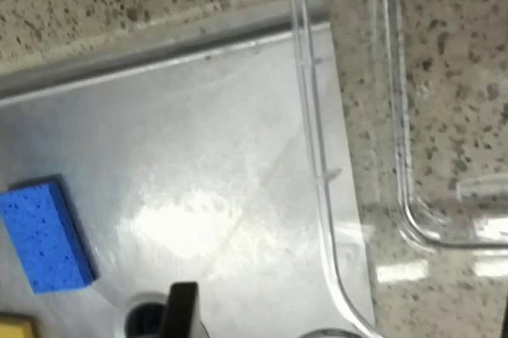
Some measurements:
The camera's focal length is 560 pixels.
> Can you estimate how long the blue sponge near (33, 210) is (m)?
0.111
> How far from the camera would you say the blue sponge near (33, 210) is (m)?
0.557
